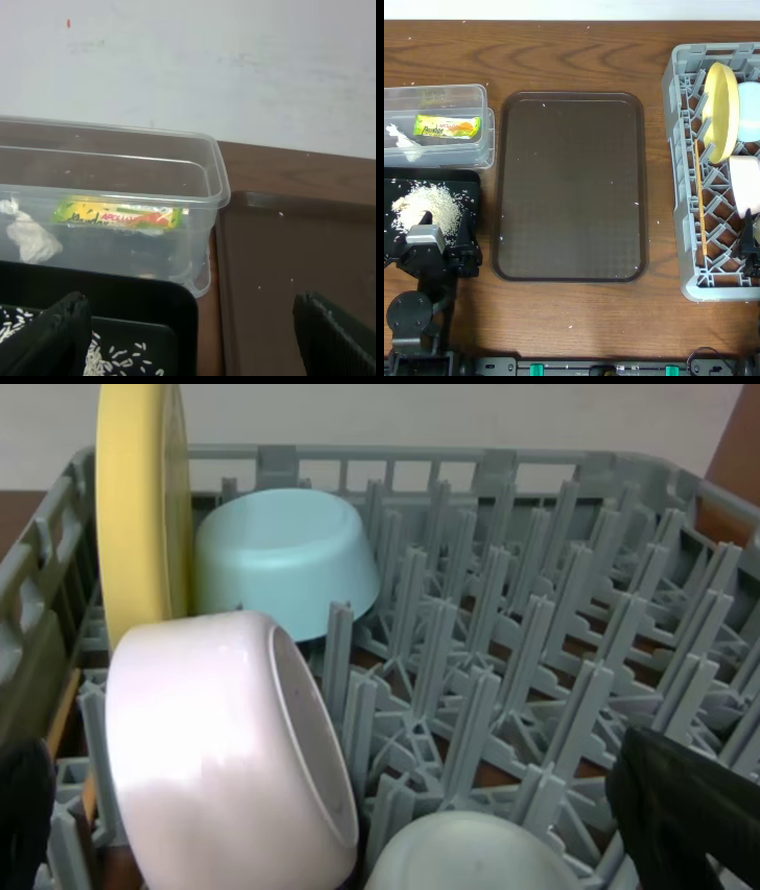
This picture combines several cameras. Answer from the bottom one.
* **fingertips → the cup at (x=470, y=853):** 0.08 m
